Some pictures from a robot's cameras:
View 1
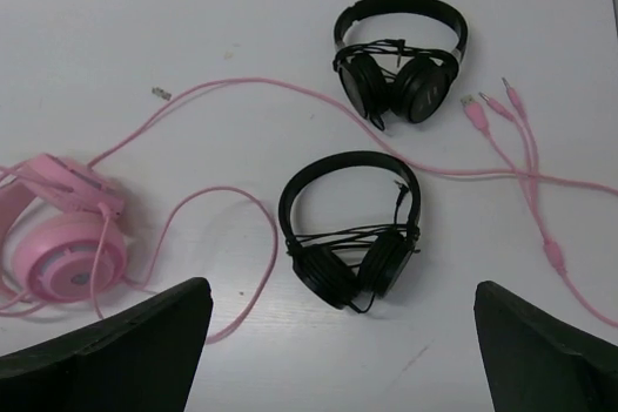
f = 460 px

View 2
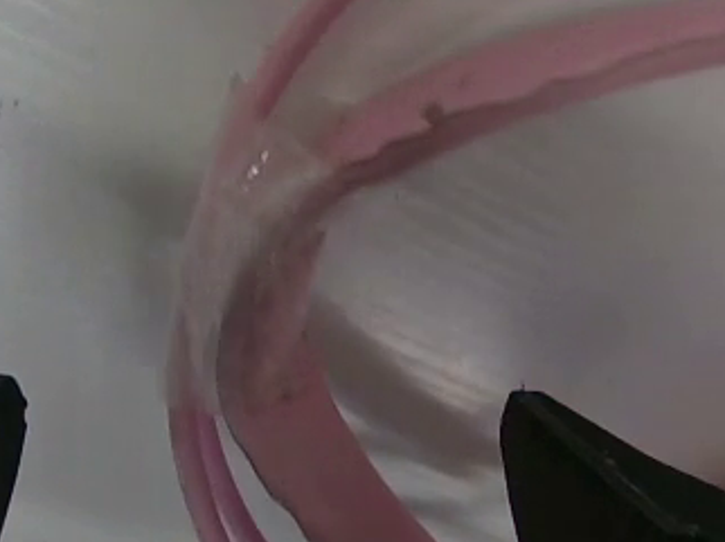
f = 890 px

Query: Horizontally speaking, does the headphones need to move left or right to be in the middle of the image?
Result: right
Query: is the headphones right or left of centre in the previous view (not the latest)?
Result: right
